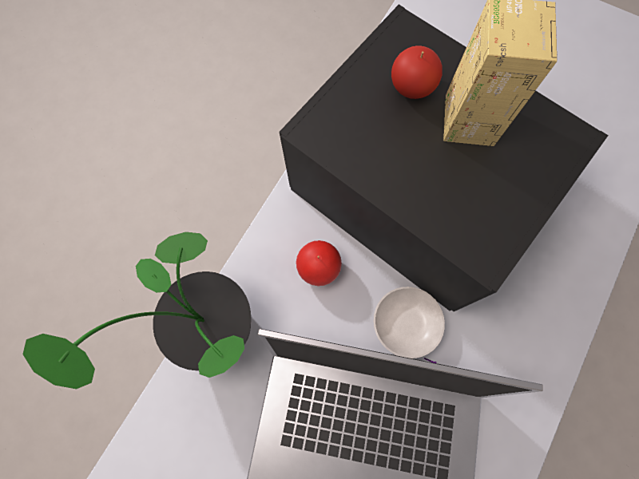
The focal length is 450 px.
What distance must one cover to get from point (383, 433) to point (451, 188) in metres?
0.40

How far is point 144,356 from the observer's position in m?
1.66

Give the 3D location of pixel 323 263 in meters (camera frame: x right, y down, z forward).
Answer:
(0.007, 0.038, 0.730)

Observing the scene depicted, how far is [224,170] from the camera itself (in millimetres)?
1864

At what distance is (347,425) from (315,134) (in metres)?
0.46

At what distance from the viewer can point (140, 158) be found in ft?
6.18

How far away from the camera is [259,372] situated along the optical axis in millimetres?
751

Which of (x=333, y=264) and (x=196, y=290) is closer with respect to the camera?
(x=196, y=290)

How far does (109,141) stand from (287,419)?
1621 millimetres

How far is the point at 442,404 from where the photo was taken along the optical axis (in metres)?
0.72

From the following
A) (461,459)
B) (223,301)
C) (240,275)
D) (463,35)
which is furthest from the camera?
(463,35)

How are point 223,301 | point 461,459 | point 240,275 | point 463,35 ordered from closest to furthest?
1. point 223,301
2. point 461,459
3. point 240,275
4. point 463,35

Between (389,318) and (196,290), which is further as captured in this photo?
(389,318)

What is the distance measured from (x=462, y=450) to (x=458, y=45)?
629 millimetres

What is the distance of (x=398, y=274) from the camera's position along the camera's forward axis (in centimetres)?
79.4

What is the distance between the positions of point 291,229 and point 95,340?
1.23 m

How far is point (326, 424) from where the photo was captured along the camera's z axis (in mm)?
715

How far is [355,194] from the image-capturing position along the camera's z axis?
2.071 ft

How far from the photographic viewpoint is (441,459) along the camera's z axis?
0.70m

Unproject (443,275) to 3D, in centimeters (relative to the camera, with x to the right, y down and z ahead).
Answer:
(18.1, 5.3, 65.4)

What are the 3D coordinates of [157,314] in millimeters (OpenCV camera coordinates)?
(-177, 82, 490)

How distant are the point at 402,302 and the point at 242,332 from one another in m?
0.29
